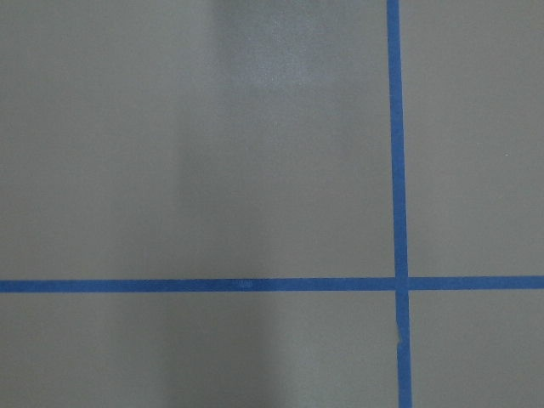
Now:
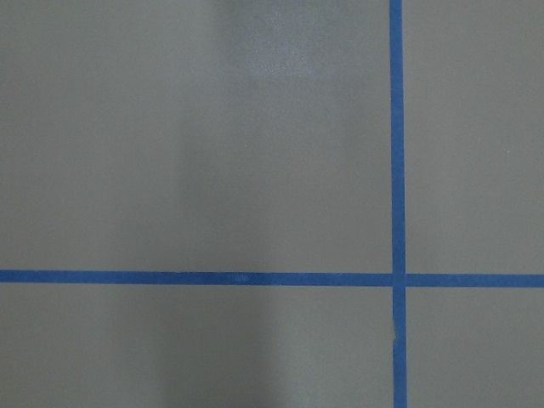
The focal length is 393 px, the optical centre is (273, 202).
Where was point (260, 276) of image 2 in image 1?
[264, 282]
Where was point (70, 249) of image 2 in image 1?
[76, 259]
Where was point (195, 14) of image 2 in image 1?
[195, 25]
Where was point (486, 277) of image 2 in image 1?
[488, 279]
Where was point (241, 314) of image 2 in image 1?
[246, 321]
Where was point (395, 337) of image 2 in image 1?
[399, 340]
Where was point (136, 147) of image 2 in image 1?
[139, 157]
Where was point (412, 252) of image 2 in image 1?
[414, 256]
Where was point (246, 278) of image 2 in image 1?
[250, 284]
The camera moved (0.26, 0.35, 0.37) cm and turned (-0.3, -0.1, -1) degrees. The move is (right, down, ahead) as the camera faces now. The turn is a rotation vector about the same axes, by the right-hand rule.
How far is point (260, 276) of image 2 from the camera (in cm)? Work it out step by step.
In image 1: (264, 282)
Lens distortion: small
Corrected for the turn = (264, 282) rotated by (0.3, 0.1, 1) degrees = (263, 280)
Shift in y = 280 - 276 = 4 px, too small to triangulate
Depth ≈ 30.6 cm
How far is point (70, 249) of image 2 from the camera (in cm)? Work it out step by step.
In image 1: (76, 259)
Lens distortion: small
Corrected for the turn = (76, 259) rotated by (0.3, 0.1, 1) degrees = (76, 253)
Shift in x = 76 - 70 = 6 px, too small to triangulate
Depth ≈ 31.2 cm
